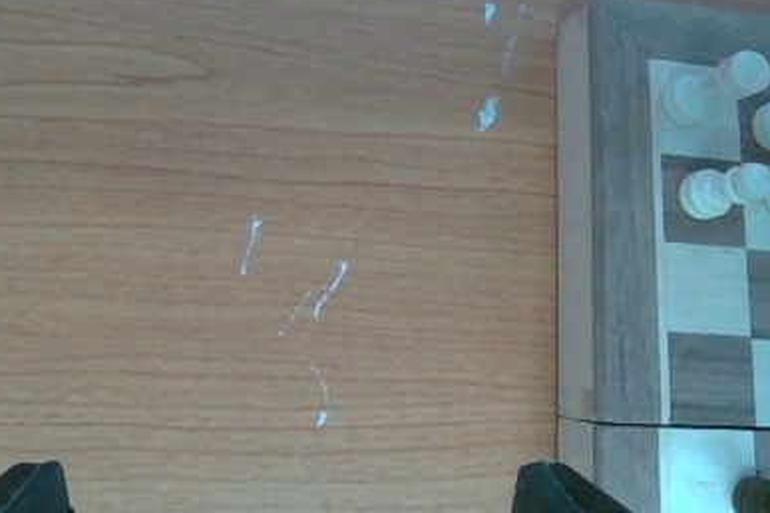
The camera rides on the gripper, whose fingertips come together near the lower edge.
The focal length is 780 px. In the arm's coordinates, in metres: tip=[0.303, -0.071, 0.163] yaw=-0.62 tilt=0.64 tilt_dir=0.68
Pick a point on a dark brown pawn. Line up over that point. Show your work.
Dark brown pawn: pixel (765, 506)
Where the gripper would land: (200, 425)
Gap right in the picture ≈ 0.167 m
Gap up in the picture ≈ -0.024 m
Picture right, in the arm's axes = (cos(yaw), sin(yaw)) = (cos(-0.62), sin(-0.62)) = (0.814, -0.581)
Picture up, in the arm's axes = (-sin(yaw), cos(yaw)) = (0.581, 0.814)
Move = gap right × picture right + gap up × picture up = 0.167 × (0.814, -0.581) + (-0.024) × (0.581, 0.814) = (0.122, -0.117) m
Goal = tip + move = (0.303, -0.071) + (0.122, -0.117) = (0.425, -0.188) m
Length of the move = √(0.122² + (-0.117)²) = 0.169 m
Already lined up (within 0.02 m)? 0.169 ≥ 0.02, so no
